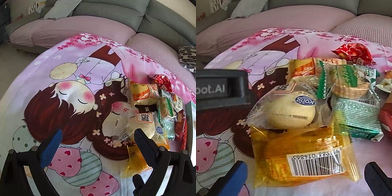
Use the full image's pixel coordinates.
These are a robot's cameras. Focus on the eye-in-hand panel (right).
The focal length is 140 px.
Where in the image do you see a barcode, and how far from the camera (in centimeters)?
(305,160), 10.4 centimeters

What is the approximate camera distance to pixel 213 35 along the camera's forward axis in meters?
0.92

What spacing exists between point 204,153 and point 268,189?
0.383 feet

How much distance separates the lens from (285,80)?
0.25m

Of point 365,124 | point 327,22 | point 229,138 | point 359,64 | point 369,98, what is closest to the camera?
point 365,124

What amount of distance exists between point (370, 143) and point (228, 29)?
3.455ft

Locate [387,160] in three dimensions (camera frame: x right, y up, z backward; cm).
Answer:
(10.8, -6.8, -12.3)

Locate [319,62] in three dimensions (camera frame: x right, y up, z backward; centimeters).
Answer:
(3.5, 5.0, -19.1)

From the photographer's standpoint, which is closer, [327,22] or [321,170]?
[321,170]

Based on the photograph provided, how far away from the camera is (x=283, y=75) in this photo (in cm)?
25.6

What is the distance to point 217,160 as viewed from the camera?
15.7 centimetres

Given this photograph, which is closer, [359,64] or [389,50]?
[359,64]

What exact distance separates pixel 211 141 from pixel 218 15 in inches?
74.02

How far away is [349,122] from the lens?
14.3 cm

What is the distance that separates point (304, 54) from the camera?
292 mm

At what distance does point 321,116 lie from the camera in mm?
129

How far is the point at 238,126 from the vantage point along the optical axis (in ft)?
0.64

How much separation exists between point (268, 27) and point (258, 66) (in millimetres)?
420

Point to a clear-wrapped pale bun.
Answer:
(290, 112)
